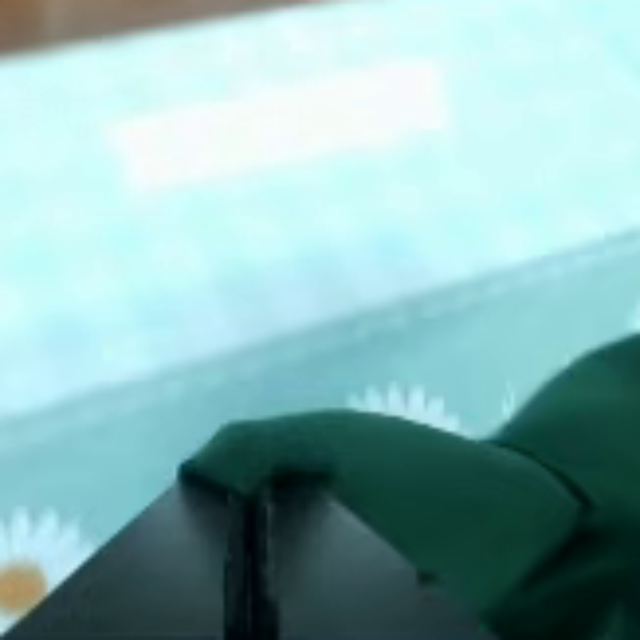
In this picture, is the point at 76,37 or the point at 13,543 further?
the point at 76,37

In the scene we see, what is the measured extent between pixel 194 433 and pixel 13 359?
0.495ft

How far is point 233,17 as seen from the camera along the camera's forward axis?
970 mm

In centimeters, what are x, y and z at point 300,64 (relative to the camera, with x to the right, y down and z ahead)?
(-2.0, -25.8, 95.5)

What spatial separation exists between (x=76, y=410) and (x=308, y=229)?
0.270 metres

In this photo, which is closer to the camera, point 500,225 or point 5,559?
point 5,559

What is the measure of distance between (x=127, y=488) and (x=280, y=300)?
0.214 metres

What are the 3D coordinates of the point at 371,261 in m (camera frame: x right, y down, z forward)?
(0.045, -0.052, 0.842)

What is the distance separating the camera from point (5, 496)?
651mm

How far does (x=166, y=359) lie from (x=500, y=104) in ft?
1.534

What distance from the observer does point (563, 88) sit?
3.358 feet

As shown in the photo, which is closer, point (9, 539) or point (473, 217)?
point (9, 539)

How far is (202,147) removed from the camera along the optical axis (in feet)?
2.859

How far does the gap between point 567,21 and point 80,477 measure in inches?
29.99

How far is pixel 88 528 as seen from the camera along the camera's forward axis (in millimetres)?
652

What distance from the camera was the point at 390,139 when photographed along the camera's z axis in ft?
3.043

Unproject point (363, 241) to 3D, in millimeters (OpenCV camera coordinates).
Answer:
(39, -71, 852)

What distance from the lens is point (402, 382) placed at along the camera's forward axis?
781 mm

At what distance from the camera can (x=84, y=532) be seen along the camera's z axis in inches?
25.57

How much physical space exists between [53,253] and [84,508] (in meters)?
0.228

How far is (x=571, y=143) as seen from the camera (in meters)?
0.980
